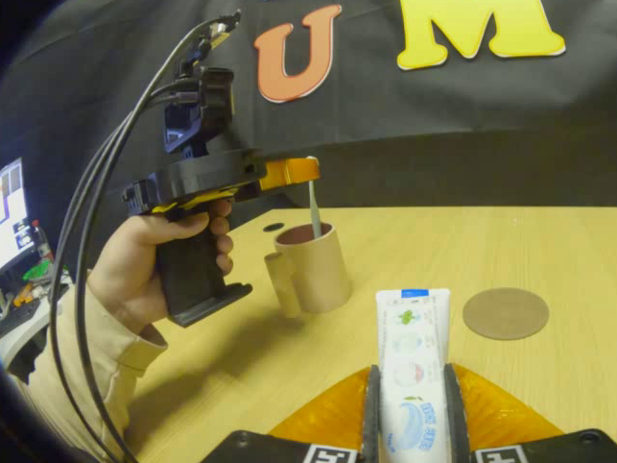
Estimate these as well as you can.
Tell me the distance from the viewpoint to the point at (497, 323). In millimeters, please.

237

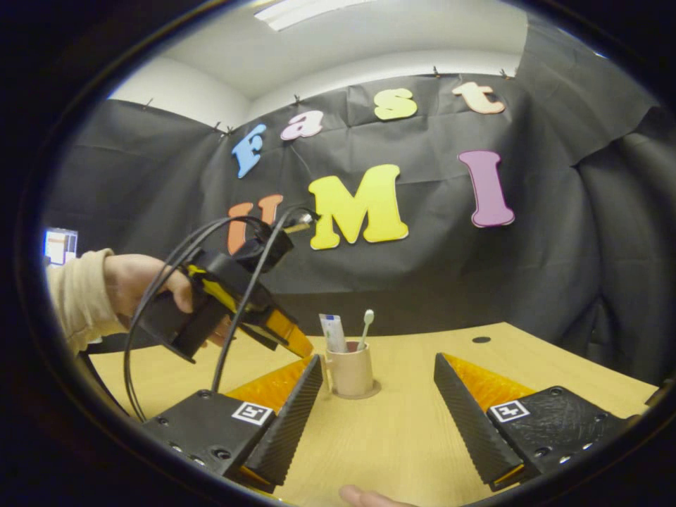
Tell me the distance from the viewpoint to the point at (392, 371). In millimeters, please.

395

